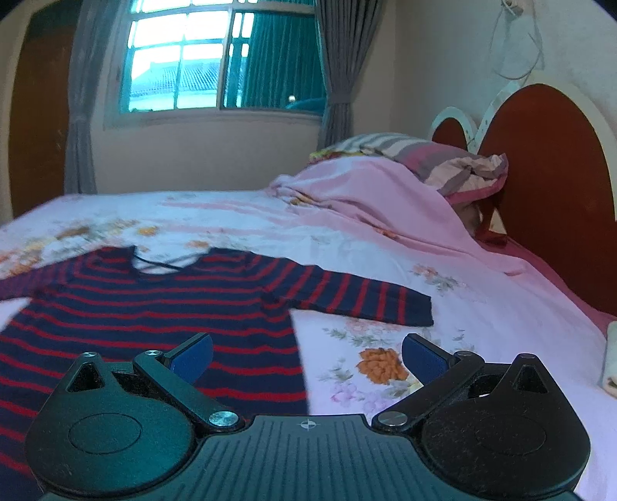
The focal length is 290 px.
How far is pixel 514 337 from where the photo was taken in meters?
0.38

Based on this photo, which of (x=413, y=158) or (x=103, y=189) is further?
(x=103, y=189)

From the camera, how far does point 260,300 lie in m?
0.41

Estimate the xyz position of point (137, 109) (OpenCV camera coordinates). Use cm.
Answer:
(-126.2, -116.9, 161.2)

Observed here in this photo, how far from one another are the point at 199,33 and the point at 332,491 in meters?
2.42

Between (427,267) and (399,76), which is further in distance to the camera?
(399,76)

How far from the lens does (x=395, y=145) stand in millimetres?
871

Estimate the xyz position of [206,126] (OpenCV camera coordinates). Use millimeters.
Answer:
(-689, -955, 1705)

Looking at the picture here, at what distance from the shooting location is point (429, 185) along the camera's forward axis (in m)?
0.74

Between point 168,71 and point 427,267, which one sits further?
point 168,71

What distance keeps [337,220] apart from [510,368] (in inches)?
28.12

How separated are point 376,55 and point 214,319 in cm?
216.9

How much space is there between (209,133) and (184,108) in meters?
0.28

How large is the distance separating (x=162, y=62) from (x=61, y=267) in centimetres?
194.5

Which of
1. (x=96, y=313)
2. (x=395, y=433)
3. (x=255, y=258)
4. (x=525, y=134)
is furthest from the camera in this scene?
(x=525, y=134)

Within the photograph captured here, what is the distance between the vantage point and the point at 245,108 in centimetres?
173.6

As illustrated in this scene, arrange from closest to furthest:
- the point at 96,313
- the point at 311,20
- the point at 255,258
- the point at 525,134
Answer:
the point at 96,313 → the point at 255,258 → the point at 525,134 → the point at 311,20

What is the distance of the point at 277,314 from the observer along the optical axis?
0.39m

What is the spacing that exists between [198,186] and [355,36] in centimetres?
154.8

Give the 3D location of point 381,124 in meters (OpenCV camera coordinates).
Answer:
(0.531, -1.039, 1.864)

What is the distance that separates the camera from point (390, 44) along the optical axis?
1616mm

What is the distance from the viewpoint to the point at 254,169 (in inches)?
73.62

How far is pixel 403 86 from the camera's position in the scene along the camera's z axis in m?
1.59
